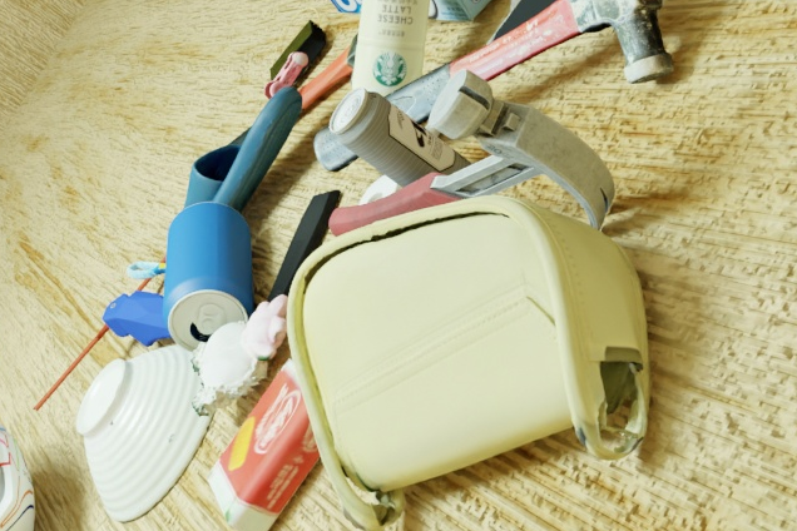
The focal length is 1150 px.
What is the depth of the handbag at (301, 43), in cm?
129.9
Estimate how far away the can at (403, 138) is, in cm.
81.4
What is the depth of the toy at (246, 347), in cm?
93.7
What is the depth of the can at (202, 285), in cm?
103.7
